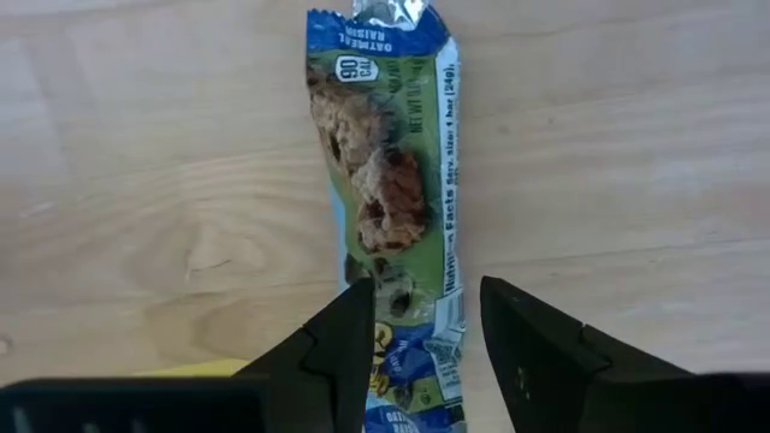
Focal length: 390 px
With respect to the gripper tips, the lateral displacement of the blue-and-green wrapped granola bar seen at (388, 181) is 1.0 centimeters left.
